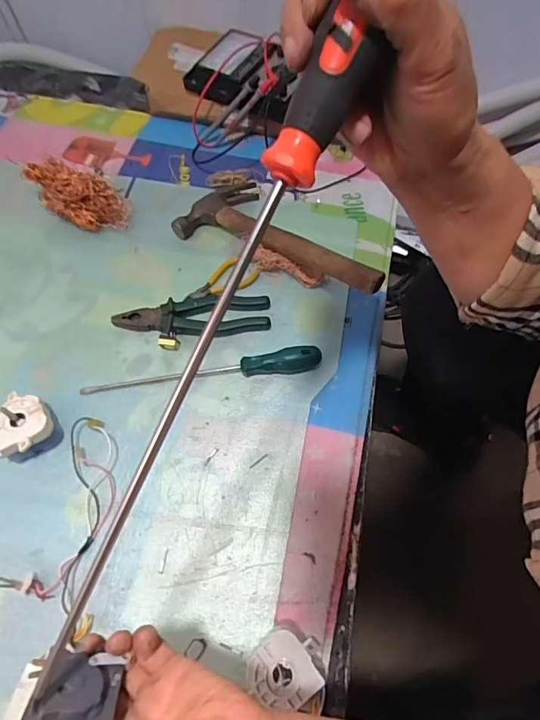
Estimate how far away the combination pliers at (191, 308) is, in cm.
58.0
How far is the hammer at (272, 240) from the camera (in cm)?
58.8
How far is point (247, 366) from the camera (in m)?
0.531
